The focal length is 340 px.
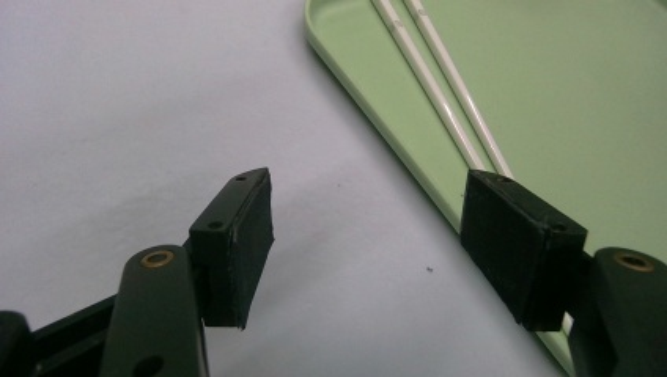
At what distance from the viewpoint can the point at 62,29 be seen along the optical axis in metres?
0.16

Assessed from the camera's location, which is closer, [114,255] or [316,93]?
[114,255]

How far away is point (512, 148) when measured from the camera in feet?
0.66

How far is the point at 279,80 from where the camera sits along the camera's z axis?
0.18 m

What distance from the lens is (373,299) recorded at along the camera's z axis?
0.494ft

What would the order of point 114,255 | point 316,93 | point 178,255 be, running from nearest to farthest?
point 178,255 → point 114,255 → point 316,93

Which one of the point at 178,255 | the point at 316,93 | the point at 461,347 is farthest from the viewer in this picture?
the point at 316,93

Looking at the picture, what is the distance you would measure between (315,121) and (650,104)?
0.27m

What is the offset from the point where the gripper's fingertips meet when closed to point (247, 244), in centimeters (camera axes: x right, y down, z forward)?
(-3.0, 1.1, -3.1)

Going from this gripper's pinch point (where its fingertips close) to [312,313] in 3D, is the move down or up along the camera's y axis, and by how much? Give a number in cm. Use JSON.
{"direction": "down", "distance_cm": 4.9}

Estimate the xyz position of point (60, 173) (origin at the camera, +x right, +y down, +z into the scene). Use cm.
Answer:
(-11.0, -0.6, 13.6)

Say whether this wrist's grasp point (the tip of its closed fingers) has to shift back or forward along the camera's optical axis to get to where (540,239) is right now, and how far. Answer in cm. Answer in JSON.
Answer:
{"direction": "back", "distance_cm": 4.0}

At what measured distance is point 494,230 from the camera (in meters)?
0.09

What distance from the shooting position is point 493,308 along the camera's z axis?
0.538 ft

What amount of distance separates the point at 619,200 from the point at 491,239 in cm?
18.0

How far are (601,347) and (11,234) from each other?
0.580ft

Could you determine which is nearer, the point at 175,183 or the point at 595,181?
the point at 175,183

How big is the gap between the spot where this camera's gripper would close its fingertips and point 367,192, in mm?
60

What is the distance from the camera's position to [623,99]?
0.26m

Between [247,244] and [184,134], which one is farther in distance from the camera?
[184,134]

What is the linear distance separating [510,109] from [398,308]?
148 millimetres

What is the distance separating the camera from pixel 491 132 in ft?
0.66

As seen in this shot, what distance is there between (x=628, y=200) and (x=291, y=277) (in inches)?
8.42

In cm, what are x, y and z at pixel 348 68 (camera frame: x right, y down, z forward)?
(0.8, -6.8, 19.3)

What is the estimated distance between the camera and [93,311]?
64mm

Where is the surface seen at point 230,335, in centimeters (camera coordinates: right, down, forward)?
(-3.9, 5.6, 12.9)

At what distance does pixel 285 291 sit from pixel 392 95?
4.79 inches
